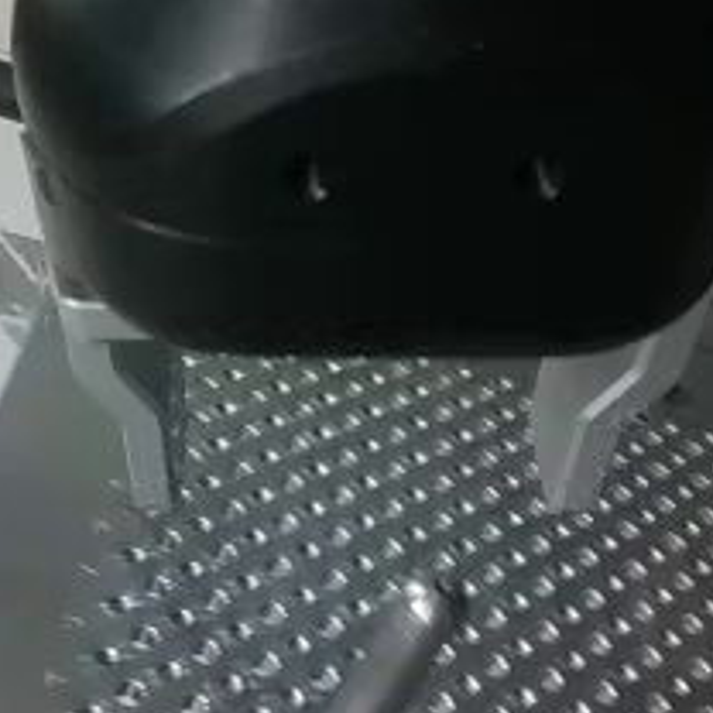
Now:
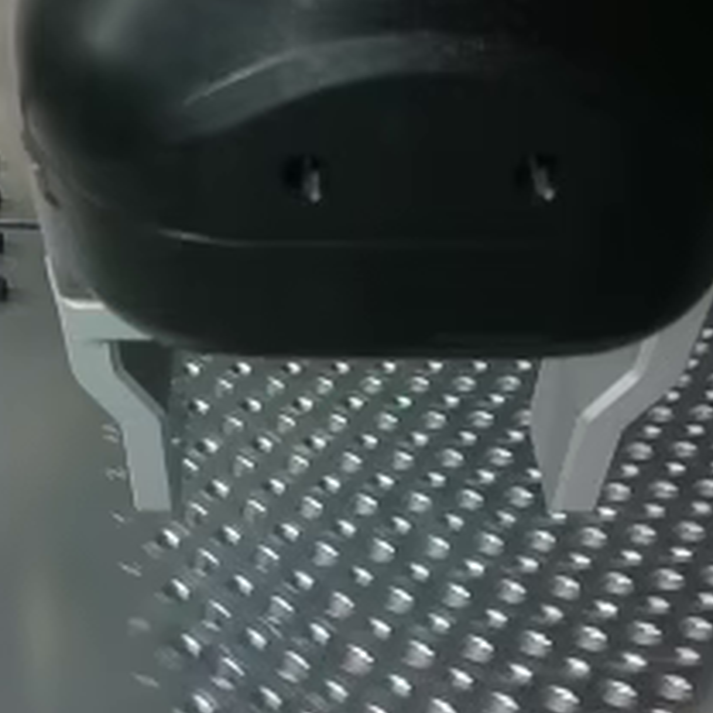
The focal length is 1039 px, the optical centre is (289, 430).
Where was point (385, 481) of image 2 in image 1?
[375, 487]
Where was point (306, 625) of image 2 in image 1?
[251, 580]
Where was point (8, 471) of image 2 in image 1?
[54, 383]
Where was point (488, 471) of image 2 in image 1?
[476, 508]
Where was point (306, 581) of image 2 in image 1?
[268, 545]
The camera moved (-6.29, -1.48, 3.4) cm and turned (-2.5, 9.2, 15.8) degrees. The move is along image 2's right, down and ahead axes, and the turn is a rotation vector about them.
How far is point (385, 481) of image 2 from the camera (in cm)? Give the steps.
Match in image 1: (375, 487)
Lens distortion: small
Without the rotation = (375, 487) rotated by (2.5, -9.2, -15.8) degrees = (216, 439)
Disparity in x = 216 - 385 = -169 px
Pixels from centre = 216 - 289 = -73 px
Depth = (focal length · move right - pixels from centre · move ahead) / disparity = (1039 · (-6.29) - (-73) · 3.4) / (-169) = (-6535.31 - (-248.2)) / (-169) = -6287.11 / (-169) = 37.2 cm
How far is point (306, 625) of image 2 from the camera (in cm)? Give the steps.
Match in image 1: (251, 580)
Lens distortion: small
Without the rotation = (251, 580) rotated by (2.5, -9.2, -15.8) degrees = (121, 564)
Disparity in x = 121 - 306 = -185 px
Pixels from centre = 121 - 289 = -168 px
Depth = (focal length · move right - pixels from centre · move ahead) / disparity = (1039 · (-6.29) - (-168) · 3.4) / (-185) = (-6535.31 - (-571.2)) / (-185) = -5964.11 / (-185) = 32.2 cm
